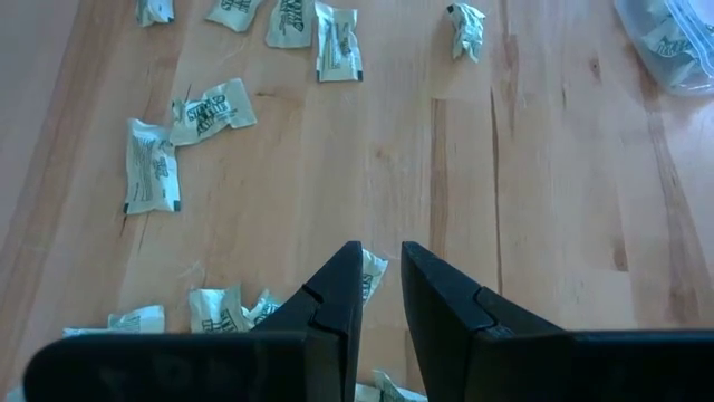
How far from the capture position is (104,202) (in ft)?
0.706

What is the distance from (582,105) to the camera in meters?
0.264

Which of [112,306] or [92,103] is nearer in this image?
[112,306]

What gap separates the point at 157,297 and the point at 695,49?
379 mm

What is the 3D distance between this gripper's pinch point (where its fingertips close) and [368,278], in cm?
10.5

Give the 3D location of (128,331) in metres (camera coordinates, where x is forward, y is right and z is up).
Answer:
(0.189, -0.118, -0.069)

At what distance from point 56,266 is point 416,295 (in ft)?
0.709

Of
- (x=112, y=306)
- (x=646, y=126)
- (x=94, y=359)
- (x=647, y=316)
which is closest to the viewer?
(x=94, y=359)

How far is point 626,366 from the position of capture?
0.116 feet

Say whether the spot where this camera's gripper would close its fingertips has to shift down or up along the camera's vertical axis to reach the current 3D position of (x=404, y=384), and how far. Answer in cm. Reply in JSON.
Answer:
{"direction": "down", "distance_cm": 8.5}

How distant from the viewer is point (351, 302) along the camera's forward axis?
0.226ft

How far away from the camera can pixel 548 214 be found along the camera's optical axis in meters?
0.237

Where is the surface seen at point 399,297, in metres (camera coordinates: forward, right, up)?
(0.215, 0.027, -0.058)

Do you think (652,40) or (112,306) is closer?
(112,306)

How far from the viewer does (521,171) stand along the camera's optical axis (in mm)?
244

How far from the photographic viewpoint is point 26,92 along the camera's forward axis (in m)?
0.230

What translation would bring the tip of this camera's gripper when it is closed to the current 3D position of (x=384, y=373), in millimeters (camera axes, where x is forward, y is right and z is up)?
(90, 6, -77)

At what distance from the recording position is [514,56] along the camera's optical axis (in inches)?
10.66

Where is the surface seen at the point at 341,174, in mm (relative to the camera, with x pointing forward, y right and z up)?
(233, -8, 16)

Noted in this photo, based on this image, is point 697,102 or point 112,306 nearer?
point 112,306

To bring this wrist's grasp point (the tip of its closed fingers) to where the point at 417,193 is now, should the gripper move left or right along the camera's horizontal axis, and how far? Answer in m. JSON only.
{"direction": "right", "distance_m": 0.031}

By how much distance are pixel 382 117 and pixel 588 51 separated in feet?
0.575

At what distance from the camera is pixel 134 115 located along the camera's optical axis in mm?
232

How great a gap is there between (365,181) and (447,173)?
2.18 inches

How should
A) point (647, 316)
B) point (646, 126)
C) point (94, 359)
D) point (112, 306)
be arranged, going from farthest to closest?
point (646, 126) → point (647, 316) → point (112, 306) → point (94, 359)

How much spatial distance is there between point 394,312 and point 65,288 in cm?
18.6

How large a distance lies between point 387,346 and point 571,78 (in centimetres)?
23.5
